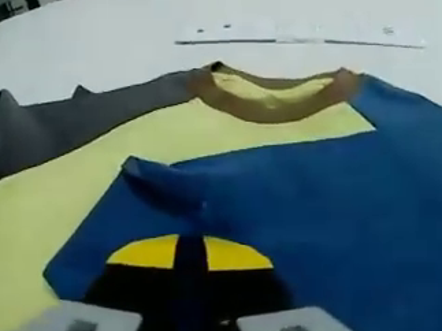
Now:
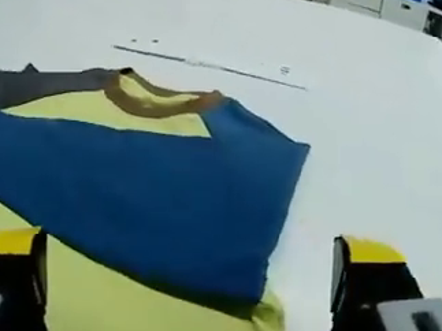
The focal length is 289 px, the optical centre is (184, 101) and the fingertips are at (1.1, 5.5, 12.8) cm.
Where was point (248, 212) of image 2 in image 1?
out of view
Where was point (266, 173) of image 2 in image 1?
out of view
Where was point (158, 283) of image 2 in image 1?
out of view
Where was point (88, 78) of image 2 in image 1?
[168, 87]
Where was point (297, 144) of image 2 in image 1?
out of view
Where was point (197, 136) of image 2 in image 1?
[359, 132]
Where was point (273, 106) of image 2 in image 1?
[405, 73]
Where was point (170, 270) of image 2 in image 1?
[425, 330]
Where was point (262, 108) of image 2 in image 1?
[396, 80]
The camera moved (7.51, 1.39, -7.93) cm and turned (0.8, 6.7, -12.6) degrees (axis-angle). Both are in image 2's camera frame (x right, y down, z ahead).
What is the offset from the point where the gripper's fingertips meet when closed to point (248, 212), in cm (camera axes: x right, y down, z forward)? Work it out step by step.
Same point in image 1: out of view, so can't triangulate
Depth by eye ≈ 17.7 cm
Right of the camera ≈ 4.2 cm
Down from the camera ≈ 7.3 cm
Offset = (right, down, depth) - fingertips = (4.2, 7.3, 17.7) - (1.1, 5.5, 12.8) = (3.1, 1.8, 4.9) cm
If I closed now, would that point be between the fingertips? no
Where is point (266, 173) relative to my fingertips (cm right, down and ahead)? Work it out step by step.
Same point in image 1: out of view, so can't triangulate
Depth by eye ≈ 20.9 cm
Right of the camera ≈ 6.2 cm
Down from the camera ≈ 5.4 cm
Offset = (right, down, depth) - fingertips = (6.2, 5.4, 20.9) - (1.1, 5.5, 12.8) = (5.1, -0.1, 8.1) cm
If I closed now, would that point be between the fingertips? no
